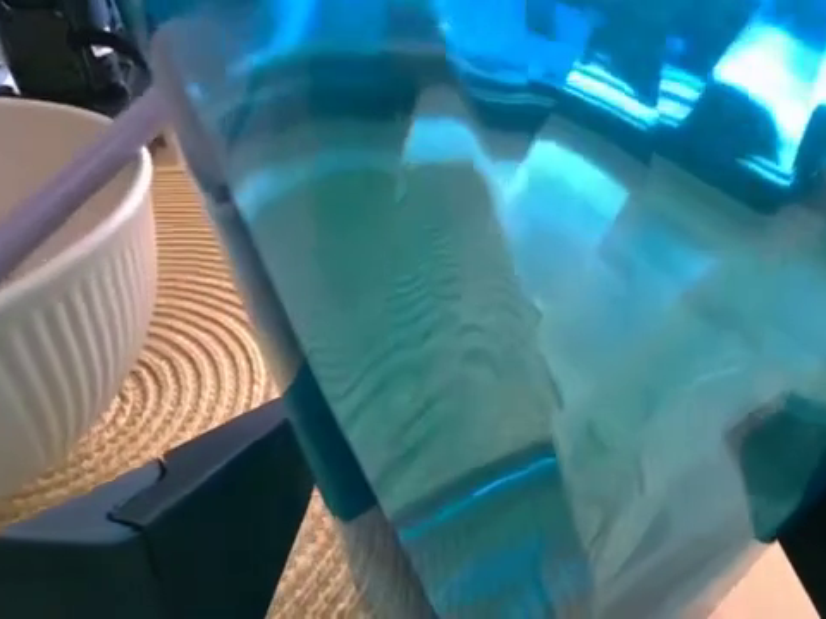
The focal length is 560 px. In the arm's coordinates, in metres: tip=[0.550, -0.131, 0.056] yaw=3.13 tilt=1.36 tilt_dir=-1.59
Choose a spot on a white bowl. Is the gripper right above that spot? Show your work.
White bowl: pixel (31, 353)
Spot straight below the gripper: (523, 549)
Offset right in the image ≈ -0.099 m
Offset up in the image ≈ 0.004 m
Image right, in the arm's axes = (cos(yaw), sin(yaw)) = (cos(3.13), sin(3.13)) = (-1.000, 0.012)
Image up, in the arm's axes = (-sin(yaw), cos(yaw)) = (-0.012, -1.000)
Move = offset right · image right + offset up · image up = -0.099 · (-1.000, 0.012) + 0.004 · (-0.012, -1.000) = (0.099, -0.005) m
New position = tip + move = (0.550, -0.131) + (0.099, -0.005) = (0.649, -0.136) m
Distance to move = √(0.099² + (-0.005)²) = 0.099 m
Lined up (within 0.02 m)? 0.099 ≥ 0.02, so no
